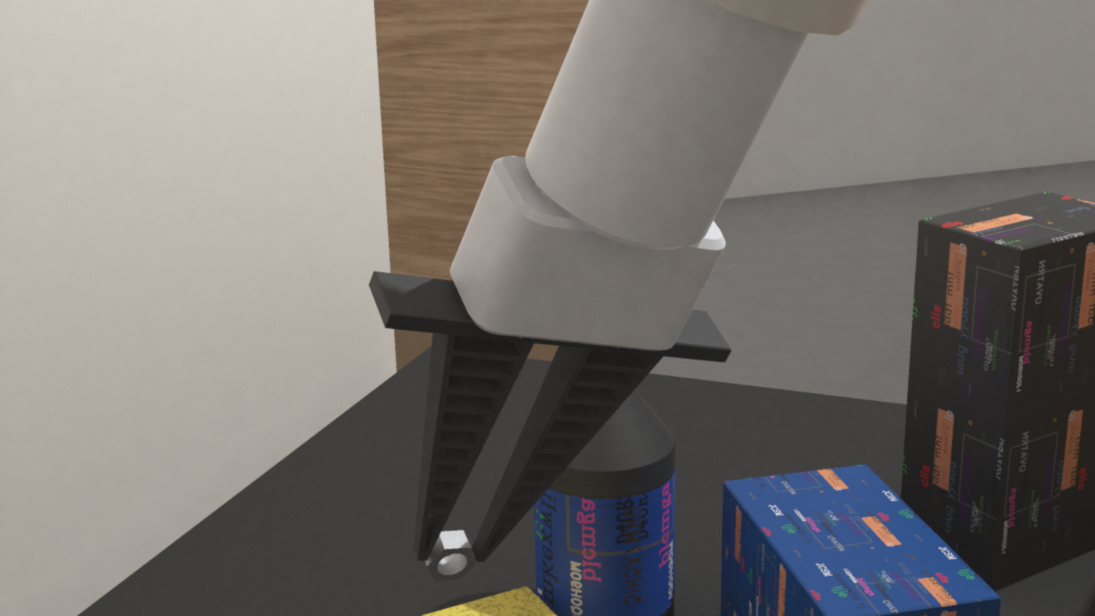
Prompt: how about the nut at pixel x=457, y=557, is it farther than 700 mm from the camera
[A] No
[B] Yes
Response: A

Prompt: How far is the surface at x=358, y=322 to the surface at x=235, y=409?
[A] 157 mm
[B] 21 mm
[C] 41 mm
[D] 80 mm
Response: A

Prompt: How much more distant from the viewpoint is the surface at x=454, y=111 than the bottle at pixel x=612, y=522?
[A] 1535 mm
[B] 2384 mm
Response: B

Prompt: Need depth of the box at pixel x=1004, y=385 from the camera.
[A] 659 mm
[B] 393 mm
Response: A

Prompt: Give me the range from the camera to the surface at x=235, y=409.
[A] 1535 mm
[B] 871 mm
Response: B

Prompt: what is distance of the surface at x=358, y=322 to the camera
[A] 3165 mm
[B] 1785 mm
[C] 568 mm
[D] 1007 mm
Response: D

